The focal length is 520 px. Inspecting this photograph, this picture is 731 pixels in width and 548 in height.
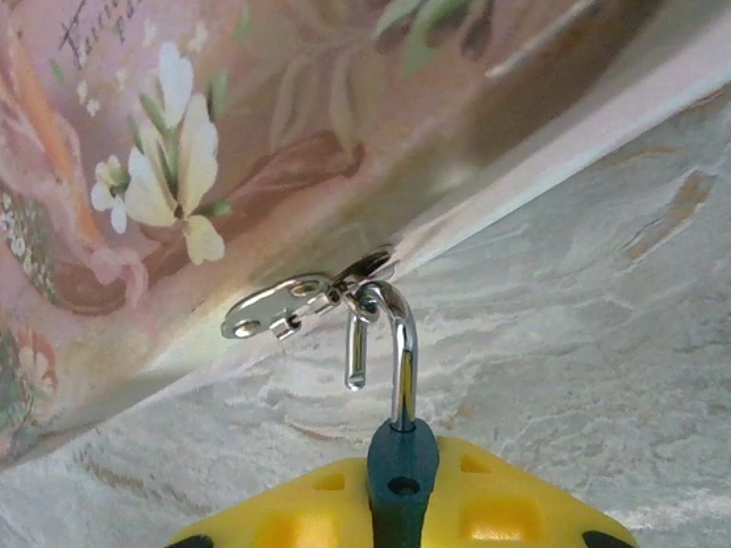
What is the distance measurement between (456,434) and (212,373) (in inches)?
4.49

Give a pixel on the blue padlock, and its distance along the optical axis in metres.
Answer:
(402, 455), 0.083 metres

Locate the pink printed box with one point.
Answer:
(163, 128)

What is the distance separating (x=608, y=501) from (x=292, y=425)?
0.370 feet

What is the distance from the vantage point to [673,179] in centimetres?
11.1

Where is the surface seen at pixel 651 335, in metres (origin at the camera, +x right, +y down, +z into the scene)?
(0.068, 0.015, 0.118)

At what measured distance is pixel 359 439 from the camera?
0.177 meters

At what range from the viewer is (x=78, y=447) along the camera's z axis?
30.4 centimetres

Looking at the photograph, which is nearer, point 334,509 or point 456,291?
point 334,509

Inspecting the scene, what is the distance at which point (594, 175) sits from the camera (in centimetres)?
12.1

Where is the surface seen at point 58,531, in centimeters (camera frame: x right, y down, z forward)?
(-19.9, 16.7, 33.6)

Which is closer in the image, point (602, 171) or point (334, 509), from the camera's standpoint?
point (334, 509)

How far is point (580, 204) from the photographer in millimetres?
124

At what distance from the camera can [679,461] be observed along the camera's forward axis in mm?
118

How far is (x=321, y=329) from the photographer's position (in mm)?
180

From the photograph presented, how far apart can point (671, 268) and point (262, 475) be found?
0.170 metres

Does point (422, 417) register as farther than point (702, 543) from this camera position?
Yes

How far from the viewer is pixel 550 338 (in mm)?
133

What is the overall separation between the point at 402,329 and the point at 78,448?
0.952 ft
